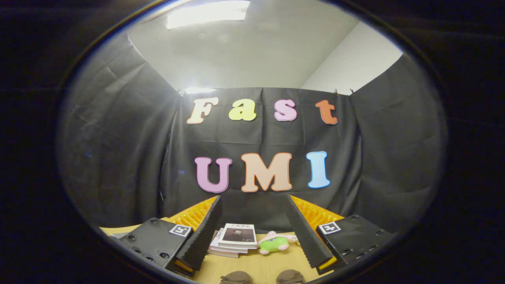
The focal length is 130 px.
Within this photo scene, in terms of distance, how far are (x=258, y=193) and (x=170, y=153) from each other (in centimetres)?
78.7

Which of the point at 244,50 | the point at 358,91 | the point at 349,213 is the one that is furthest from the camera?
the point at 244,50

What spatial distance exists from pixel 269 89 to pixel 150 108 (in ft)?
3.574

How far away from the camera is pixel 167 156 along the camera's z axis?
900 millimetres

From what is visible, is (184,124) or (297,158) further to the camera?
(184,124)

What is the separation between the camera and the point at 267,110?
1.025 meters

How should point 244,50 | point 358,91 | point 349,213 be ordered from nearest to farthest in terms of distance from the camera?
1. point 349,213
2. point 358,91
3. point 244,50

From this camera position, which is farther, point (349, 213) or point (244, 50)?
point (244, 50)

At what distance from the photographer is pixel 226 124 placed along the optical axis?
3.284ft

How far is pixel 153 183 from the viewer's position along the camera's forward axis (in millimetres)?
734

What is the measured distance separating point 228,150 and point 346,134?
968 millimetres

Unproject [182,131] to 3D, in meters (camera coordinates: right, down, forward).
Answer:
(-0.642, -0.156, 1.002)

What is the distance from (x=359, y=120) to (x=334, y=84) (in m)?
0.685

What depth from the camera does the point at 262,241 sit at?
45.9 centimetres

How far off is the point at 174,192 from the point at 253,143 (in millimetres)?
773

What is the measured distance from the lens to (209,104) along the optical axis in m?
1.086

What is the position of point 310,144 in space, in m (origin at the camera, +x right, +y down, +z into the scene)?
(0.408, -0.024, 0.907)

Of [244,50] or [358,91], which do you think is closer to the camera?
[358,91]

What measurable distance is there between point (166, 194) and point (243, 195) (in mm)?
631

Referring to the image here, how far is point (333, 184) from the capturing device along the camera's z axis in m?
0.781

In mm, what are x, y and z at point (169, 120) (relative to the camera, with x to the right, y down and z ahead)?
(-806, -285, 995)

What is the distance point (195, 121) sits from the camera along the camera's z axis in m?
1.031

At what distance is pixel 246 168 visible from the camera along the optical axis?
87.7cm
